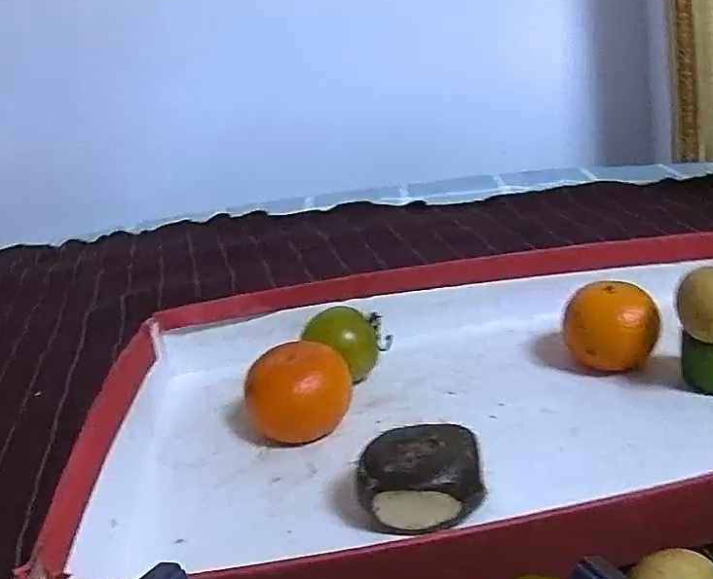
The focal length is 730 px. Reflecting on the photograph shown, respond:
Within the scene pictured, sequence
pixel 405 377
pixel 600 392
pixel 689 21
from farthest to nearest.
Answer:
pixel 689 21
pixel 405 377
pixel 600 392

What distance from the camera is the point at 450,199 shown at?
641mm

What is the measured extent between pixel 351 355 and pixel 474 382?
0.178 feet

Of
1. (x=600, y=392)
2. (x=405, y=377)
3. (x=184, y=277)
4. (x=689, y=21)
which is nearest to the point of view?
(x=600, y=392)

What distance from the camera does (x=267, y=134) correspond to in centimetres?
95.6

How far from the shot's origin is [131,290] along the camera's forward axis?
49.8cm

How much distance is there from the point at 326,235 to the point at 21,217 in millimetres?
681

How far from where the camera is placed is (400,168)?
0.953 metres

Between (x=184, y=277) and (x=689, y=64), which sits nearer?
(x=184, y=277)

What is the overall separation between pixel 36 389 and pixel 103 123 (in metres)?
0.693

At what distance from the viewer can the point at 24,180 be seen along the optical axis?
3.306 ft

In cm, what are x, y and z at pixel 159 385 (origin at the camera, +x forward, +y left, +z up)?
(32.5, 9.1, -4.3)

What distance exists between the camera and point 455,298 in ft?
1.168

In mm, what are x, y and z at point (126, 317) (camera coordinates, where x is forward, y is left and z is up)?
(446, 145, -15)

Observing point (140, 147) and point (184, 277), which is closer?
point (184, 277)

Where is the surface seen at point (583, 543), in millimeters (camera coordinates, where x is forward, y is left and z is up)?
(181, -61, -67)

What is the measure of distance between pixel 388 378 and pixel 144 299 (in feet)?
0.712

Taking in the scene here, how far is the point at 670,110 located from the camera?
2.592ft

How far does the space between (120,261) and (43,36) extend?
556 mm

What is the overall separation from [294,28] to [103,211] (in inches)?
14.75

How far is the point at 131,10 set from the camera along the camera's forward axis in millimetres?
912

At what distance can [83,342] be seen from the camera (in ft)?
1.382

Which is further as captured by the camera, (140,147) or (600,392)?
(140,147)
